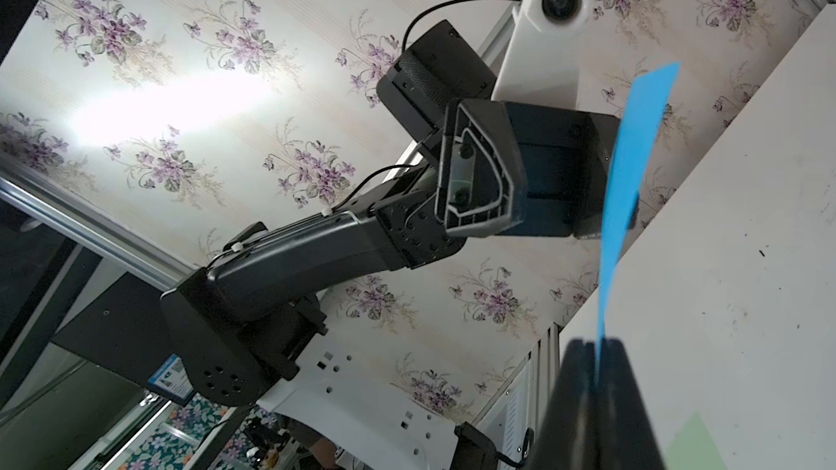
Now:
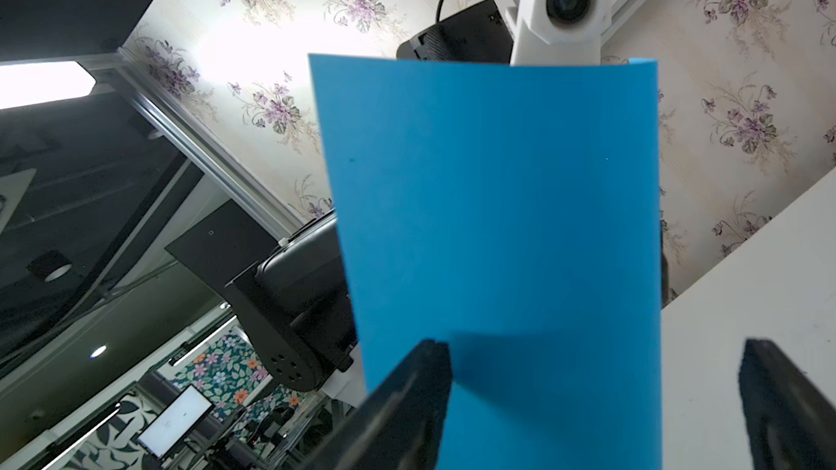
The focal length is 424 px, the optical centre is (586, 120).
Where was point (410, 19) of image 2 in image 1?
[302, 53]
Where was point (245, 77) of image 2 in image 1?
[124, 139]
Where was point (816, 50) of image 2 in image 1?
[694, 31]
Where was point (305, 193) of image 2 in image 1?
[212, 249]
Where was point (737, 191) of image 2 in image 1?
[646, 169]
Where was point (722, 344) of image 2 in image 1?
[641, 308]
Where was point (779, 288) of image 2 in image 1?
[683, 247]
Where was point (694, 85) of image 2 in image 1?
[592, 78]
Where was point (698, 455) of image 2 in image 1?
hidden
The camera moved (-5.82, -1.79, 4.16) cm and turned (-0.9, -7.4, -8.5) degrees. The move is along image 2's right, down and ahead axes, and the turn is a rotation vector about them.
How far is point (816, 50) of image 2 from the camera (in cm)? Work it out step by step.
In image 1: (694, 31)
Lens distortion: small
With the camera's turn undone = (694, 31) rotated by (0.9, 7.4, 8.5) degrees = (768, 42)
Parallax in x = 768 − 816 = -48 px
Pixels from centre = 768 − 586 = 182 px
Depth = (focal length × move right − pixels from centre × move ahead) / parallax = (424 × (-5.82) − 182 × 4.16) / (-48) = (-2467.68 − 757.12) / (-48) = -3224.8 / (-48) = 67.2 cm
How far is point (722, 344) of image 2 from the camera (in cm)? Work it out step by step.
In image 1: (641, 308)
Lens distortion: small, but non-square pixels can throw off triangulation
Depth ≈ 55.1 cm
